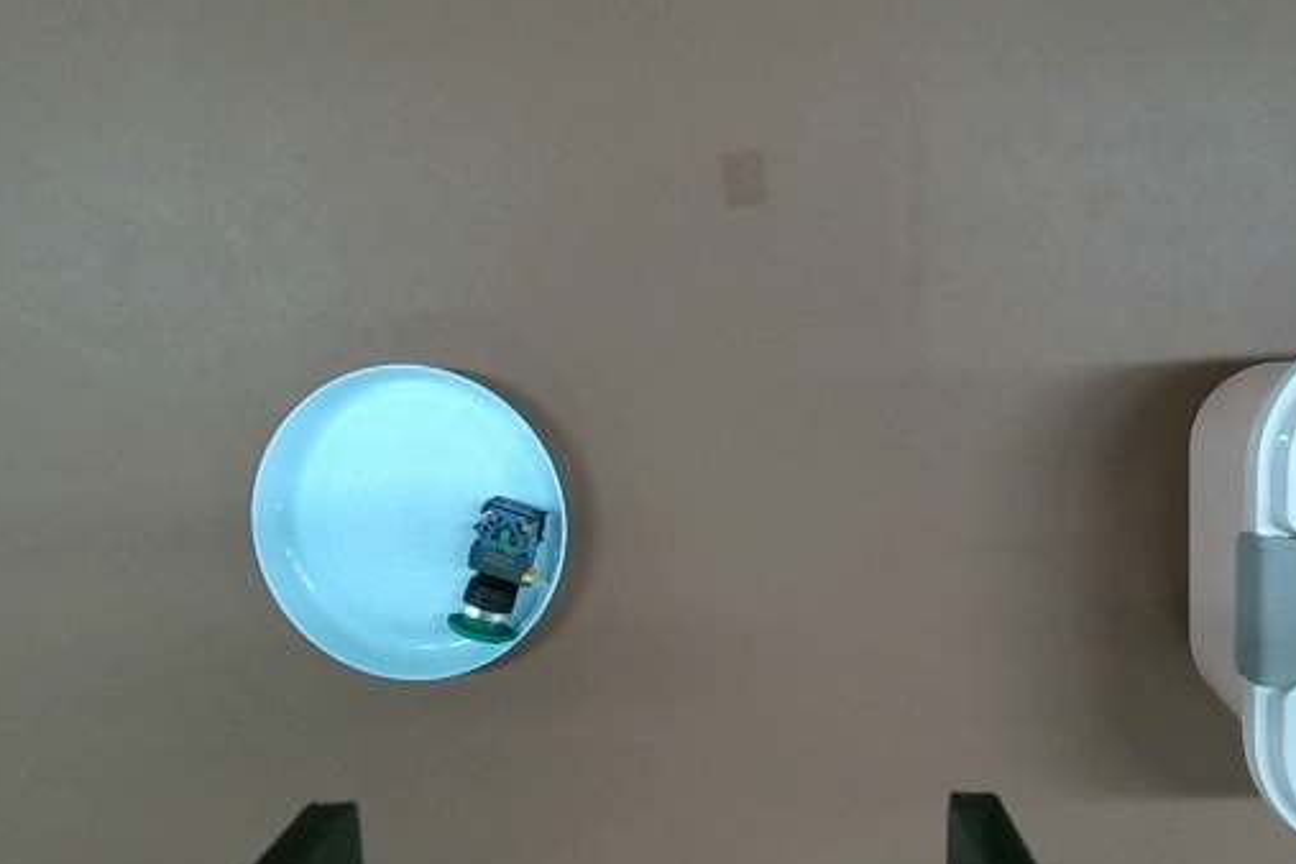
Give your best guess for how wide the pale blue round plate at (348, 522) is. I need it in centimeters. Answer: I'd estimate 18.6 cm.
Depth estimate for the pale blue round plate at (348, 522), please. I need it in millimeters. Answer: Somewhere near 587 mm.
